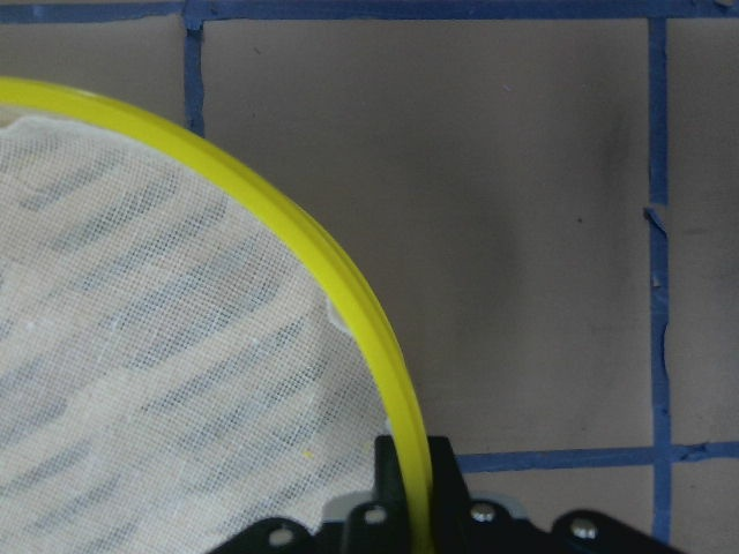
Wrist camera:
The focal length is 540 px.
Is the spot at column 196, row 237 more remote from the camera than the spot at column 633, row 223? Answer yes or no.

no

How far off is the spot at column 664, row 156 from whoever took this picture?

11.1 inches

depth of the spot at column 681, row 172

11.2 inches

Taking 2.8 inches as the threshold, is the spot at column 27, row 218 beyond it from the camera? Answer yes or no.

yes

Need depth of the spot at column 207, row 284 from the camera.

6.3 inches

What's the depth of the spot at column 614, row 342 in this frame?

11.2 inches

